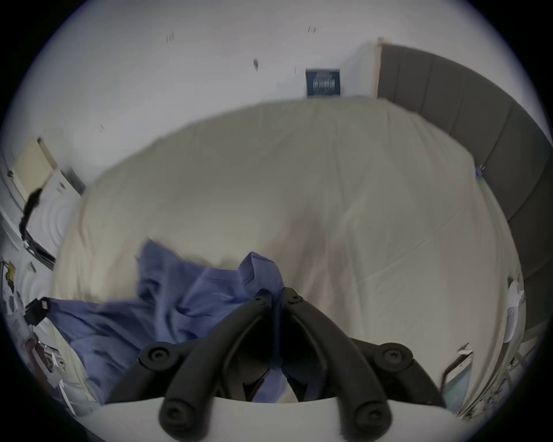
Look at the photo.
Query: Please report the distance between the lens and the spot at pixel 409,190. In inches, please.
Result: 8.8 in.
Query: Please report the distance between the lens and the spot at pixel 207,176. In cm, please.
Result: About 33.2 cm.
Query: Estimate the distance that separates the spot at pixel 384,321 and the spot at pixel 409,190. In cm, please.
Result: They're about 22.0 cm apart.
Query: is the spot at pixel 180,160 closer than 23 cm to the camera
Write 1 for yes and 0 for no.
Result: 0
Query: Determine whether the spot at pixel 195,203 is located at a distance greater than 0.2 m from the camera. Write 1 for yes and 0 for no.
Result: 1
